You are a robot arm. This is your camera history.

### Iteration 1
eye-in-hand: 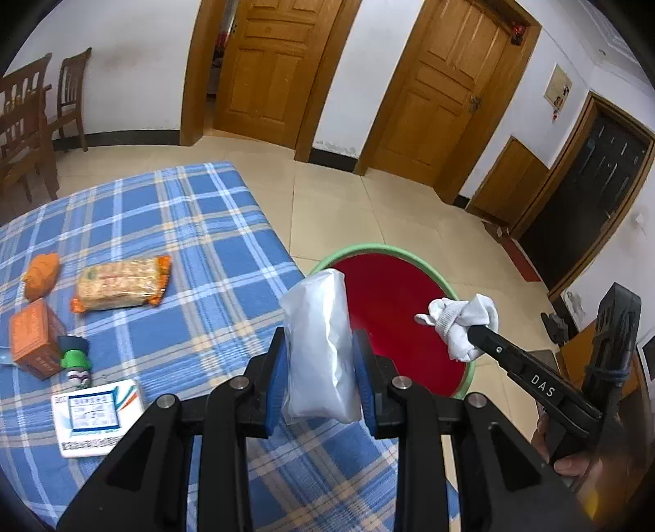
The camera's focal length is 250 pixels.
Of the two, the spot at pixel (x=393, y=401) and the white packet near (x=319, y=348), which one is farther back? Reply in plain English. In this photo, of the spot at pixel (x=393, y=401) and the white packet near (x=319, y=348), the more distant one is the white packet near (x=319, y=348).

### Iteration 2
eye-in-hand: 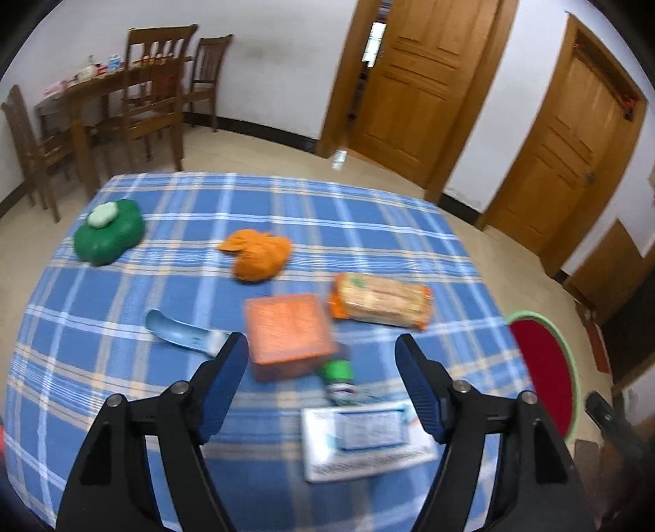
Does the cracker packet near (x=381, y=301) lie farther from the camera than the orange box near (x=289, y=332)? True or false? True.
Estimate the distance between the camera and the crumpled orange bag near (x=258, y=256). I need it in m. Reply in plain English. The estimated depth of the crumpled orange bag near (x=258, y=256) from the camera is 0.21 metres.
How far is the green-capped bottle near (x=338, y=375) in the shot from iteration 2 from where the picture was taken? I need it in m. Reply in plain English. The z-distance from the camera to the green-capped bottle near (x=338, y=375) in the shot from iteration 2 is 0.16 metres.
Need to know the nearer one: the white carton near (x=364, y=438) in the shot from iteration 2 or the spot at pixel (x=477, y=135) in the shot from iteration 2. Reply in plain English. Comparing the white carton near (x=364, y=438) in the shot from iteration 2 with the spot at pixel (x=477, y=135) in the shot from iteration 2, the nearer to the camera is the white carton near (x=364, y=438) in the shot from iteration 2.
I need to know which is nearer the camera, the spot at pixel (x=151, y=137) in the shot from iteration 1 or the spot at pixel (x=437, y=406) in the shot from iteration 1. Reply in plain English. Out of the spot at pixel (x=151, y=137) in the shot from iteration 1 and the spot at pixel (x=437, y=406) in the shot from iteration 1, closest to the camera is the spot at pixel (x=437, y=406) in the shot from iteration 1.
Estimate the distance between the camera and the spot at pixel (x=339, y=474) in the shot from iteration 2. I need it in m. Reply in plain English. In camera coordinates, the spot at pixel (x=339, y=474) in the shot from iteration 2 has a depth of 0.11 metres.
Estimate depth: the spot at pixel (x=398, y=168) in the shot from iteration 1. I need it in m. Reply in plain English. The depth of the spot at pixel (x=398, y=168) in the shot from iteration 1 is 2.00 metres.
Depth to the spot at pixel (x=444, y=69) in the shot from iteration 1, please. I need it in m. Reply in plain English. Seen from the camera, the spot at pixel (x=444, y=69) in the shot from iteration 1 lies at a depth of 1.30 metres.
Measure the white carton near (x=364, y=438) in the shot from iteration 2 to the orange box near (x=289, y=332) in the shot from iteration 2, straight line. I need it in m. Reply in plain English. The straight-line distance between the white carton near (x=364, y=438) in the shot from iteration 2 and the orange box near (x=289, y=332) in the shot from iteration 2 is 0.08 metres.
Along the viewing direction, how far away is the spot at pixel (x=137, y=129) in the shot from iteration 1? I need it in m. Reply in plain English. The spot at pixel (x=137, y=129) in the shot from iteration 1 has a depth from the camera of 1.29 metres.
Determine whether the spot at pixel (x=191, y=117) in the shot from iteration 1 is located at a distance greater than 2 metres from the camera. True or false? False.
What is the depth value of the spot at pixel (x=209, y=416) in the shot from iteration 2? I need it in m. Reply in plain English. Judging by eye, the spot at pixel (x=209, y=416) in the shot from iteration 2 is 0.07 metres from the camera.
